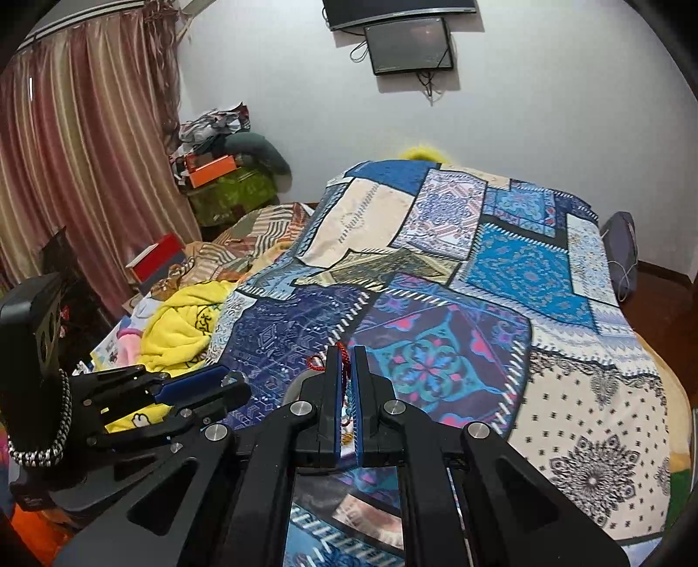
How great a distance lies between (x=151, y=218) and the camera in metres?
1.402

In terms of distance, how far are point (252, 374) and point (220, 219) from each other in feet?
4.892

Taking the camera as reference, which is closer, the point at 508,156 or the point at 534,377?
the point at 534,377

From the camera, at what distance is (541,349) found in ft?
0.752

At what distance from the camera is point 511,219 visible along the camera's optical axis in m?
0.509

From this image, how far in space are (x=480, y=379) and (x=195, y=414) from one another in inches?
9.23

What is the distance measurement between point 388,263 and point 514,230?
0.328 meters

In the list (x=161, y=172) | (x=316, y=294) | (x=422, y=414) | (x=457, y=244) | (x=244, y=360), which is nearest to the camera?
(x=422, y=414)

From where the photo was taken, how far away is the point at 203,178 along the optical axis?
1283mm

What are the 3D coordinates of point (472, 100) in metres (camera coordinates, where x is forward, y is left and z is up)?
(0.912, -0.613, 0.877)

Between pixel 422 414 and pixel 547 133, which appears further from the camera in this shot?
pixel 547 133

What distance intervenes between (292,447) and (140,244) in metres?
1.878

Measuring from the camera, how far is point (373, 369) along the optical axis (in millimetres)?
267

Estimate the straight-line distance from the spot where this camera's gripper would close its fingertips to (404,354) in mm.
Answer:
154

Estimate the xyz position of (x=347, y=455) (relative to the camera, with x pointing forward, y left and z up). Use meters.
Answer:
(0.179, -0.005, -0.129)

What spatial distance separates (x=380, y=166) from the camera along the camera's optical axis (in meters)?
0.687

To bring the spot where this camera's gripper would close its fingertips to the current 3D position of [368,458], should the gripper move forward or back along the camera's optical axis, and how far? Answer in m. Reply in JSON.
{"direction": "back", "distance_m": 0.065}

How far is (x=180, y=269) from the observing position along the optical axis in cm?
84.8

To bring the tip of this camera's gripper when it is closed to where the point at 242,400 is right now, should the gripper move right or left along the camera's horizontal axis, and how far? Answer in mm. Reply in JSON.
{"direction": "left", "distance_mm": 60}

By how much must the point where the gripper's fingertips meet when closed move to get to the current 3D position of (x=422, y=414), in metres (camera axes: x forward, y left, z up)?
(-0.056, -0.024, -0.002)

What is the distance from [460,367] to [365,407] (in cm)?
19.2

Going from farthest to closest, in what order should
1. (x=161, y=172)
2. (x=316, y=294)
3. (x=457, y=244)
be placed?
(x=161, y=172), (x=457, y=244), (x=316, y=294)

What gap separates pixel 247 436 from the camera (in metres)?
0.068

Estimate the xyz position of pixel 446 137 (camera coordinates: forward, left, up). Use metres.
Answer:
(1.102, -0.520, 0.747)

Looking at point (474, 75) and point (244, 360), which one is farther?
point (474, 75)

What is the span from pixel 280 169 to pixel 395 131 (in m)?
0.757

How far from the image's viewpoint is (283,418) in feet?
0.238
